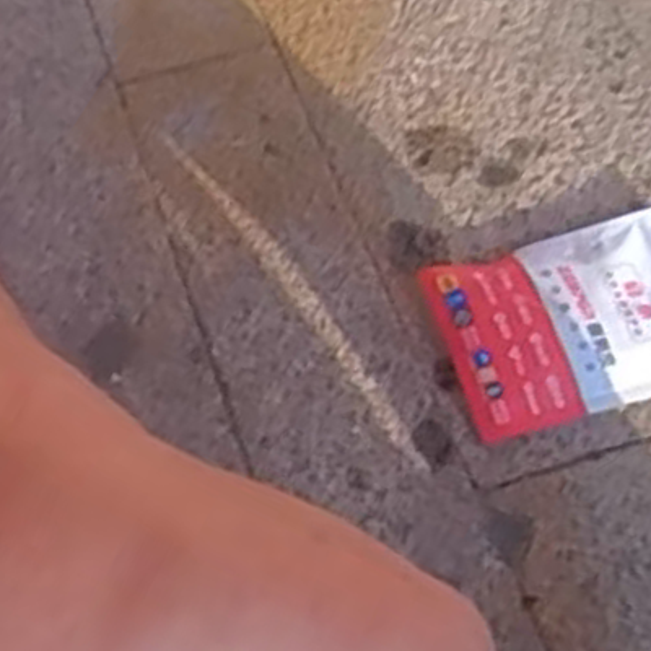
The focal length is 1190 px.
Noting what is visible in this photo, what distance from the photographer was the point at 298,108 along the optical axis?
68.1cm

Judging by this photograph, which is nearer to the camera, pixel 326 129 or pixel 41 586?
pixel 41 586

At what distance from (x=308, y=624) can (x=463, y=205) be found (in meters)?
0.50

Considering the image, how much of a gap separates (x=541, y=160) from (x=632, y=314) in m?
0.10

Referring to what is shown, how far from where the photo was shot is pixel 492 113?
0.68m

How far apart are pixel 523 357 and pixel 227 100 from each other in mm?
227

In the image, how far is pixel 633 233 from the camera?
63.6cm

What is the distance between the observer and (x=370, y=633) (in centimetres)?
17.0

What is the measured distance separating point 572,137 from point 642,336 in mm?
128

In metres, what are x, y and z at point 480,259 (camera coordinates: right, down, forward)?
(0.080, -0.035, 0.633)

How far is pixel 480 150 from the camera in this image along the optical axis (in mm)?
670

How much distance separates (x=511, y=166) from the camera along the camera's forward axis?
0.67 meters

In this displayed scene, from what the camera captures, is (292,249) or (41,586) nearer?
(41,586)

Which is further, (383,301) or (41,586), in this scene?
(383,301)

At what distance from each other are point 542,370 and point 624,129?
16.4cm

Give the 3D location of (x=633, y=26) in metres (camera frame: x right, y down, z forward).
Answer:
(0.180, -0.177, 0.717)

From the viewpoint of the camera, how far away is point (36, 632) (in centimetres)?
16.9

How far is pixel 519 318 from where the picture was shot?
0.61 metres

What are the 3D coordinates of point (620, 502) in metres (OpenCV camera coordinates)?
(0.136, 0.081, 0.581)

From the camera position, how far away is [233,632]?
16.8 cm

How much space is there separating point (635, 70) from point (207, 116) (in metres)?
0.25
